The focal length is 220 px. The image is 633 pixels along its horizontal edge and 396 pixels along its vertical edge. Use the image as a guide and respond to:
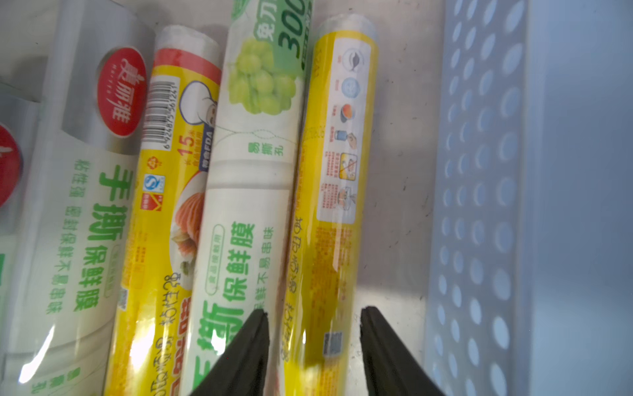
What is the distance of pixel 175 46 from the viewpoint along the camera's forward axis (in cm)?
12.6

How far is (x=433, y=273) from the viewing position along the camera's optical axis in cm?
13.6

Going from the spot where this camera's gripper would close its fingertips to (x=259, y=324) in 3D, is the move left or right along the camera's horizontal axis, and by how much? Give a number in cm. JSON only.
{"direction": "left", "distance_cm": 2.1}

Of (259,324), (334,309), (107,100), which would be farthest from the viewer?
(107,100)

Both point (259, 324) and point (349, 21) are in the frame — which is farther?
point (349, 21)

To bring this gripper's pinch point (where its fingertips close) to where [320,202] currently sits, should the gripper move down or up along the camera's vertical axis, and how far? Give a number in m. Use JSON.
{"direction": "up", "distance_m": 0.047}

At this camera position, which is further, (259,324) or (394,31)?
(394,31)

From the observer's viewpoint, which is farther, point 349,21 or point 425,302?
point 425,302

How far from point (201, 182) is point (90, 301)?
0.304ft

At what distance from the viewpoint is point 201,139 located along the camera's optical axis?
0.13 meters

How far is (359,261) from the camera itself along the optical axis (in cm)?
14.5

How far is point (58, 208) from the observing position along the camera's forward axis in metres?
0.12

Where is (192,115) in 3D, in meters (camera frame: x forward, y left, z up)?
(0.126, 0.068, 0.042)

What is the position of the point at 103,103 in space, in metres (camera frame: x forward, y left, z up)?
(0.129, 0.122, 0.049)

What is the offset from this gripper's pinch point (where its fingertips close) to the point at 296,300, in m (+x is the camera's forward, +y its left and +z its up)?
(0.014, 0.008, 0.002)

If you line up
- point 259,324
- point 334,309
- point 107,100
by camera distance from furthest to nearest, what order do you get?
point 107,100
point 334,309
point 259,324

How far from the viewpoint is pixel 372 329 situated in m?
0.08

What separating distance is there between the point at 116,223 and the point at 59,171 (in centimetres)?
3.8

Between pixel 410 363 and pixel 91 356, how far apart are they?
18.0 centimetres

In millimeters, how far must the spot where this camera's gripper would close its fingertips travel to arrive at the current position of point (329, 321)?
15

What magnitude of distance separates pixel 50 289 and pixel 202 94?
130 mm

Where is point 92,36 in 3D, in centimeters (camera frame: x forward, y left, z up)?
(12.9, 12.9, 8.6)

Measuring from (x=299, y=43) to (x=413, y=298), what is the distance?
0.516 feet

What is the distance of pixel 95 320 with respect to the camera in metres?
0.13

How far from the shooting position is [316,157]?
113 mm

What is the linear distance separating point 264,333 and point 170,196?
0.08m

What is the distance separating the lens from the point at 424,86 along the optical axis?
14.2cm
